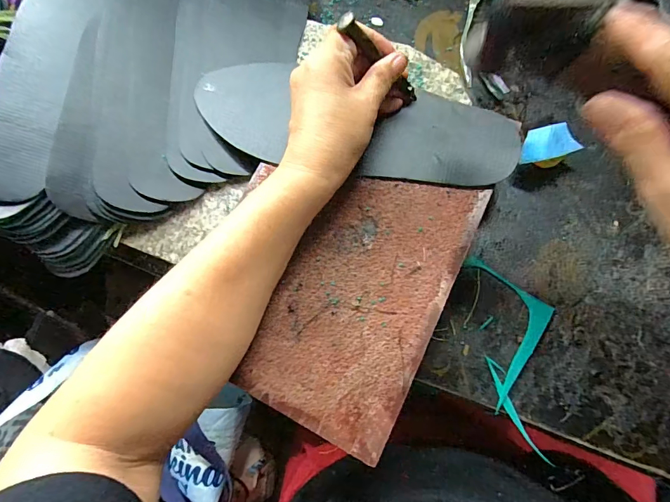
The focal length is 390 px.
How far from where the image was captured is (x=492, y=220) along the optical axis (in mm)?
337

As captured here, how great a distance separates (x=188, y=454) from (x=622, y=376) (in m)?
0.433

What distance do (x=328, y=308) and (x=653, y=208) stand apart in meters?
0.197

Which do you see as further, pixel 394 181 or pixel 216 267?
pixel 394 181

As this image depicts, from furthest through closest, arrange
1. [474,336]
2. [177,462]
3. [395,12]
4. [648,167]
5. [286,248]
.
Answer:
[177,462] → [395,12] → [474,336] → [286,248] → [648,167]

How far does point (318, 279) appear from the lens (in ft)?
0.968

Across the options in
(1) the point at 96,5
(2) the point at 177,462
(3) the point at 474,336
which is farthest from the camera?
(2) the point at 177,462

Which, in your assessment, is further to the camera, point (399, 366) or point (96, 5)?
point (96, 5)

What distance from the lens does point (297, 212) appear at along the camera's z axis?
259mm

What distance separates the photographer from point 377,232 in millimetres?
300

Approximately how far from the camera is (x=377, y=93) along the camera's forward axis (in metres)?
0.276

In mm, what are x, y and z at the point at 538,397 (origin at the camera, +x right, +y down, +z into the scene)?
(153, 109, 292)

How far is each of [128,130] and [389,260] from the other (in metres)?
0.250

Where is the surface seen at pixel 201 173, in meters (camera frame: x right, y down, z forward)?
(-0.117, -0.068, 0.342)

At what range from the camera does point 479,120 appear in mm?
318

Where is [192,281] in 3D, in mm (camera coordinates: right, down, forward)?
(-87, 19, 239)

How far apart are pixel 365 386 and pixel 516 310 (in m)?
0.139

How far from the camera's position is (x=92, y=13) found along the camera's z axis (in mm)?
345

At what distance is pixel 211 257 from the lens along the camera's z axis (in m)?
0.244

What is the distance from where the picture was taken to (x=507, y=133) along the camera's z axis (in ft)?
1.015

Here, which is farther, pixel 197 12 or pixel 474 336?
pixel 197 12

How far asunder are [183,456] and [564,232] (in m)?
0.459

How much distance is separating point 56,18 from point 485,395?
47.4 cm
